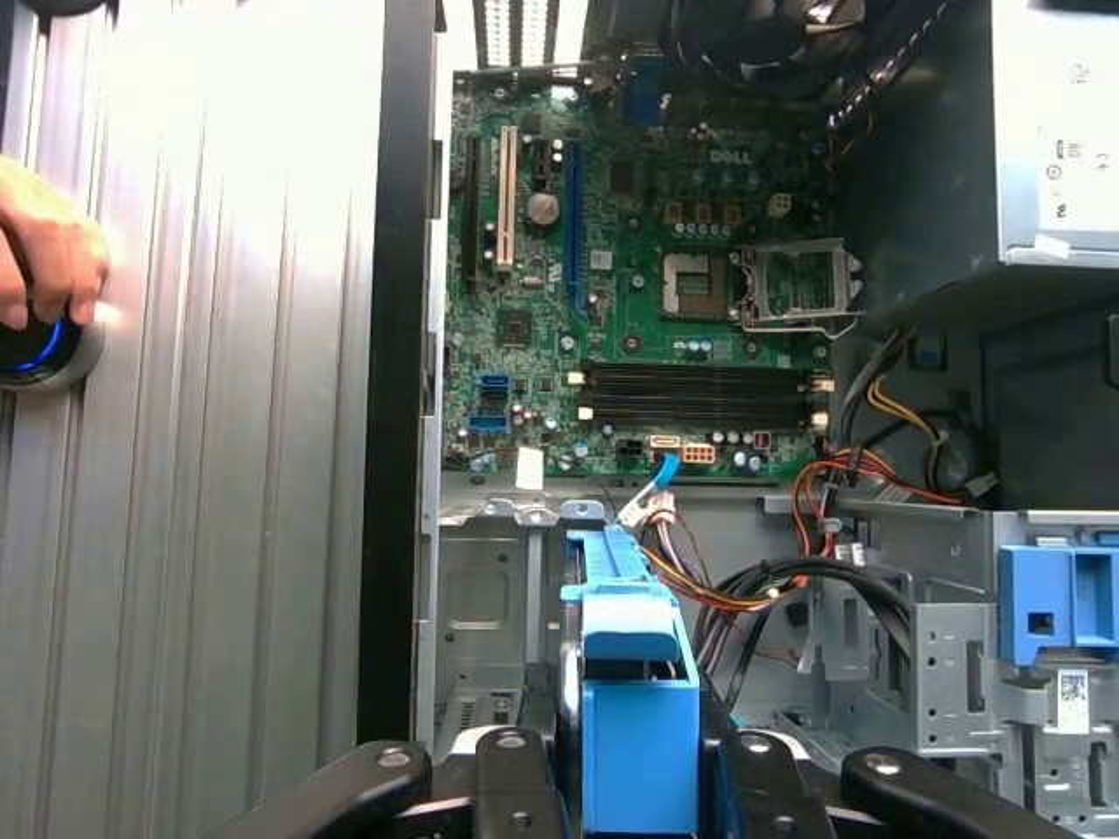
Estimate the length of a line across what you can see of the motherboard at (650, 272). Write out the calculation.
Physical size: about 23.2 cm
Endpoints: (643, 473), (656, 102)
Apparent size = sqrt((656 - 643)^2 + (473 - 102)^2) = 371 px
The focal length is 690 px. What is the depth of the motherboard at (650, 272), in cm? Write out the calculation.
Depth = focal length * physical size / apparent size = 690 * 23.2 / 371 = 43.1 cm
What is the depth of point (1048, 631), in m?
0.271
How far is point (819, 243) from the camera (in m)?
0.415
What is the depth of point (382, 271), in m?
0.255
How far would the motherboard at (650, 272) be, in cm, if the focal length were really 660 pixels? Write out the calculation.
Depth = focal length * physical size / apparent size = 660 * 23.2 / 371 = 41.3 cm
